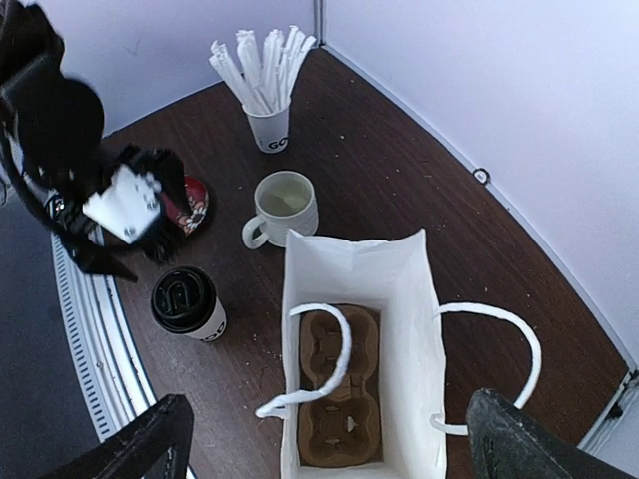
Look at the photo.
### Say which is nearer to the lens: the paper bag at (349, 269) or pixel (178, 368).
the paper bag at (349, 269)

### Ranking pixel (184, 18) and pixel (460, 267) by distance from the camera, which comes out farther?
pixel (184, 18)

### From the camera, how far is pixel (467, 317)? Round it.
50 centimetres

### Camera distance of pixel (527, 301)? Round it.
51 centimetres

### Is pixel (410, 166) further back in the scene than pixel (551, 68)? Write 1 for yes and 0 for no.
1

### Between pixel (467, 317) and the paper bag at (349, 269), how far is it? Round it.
30 centimetres

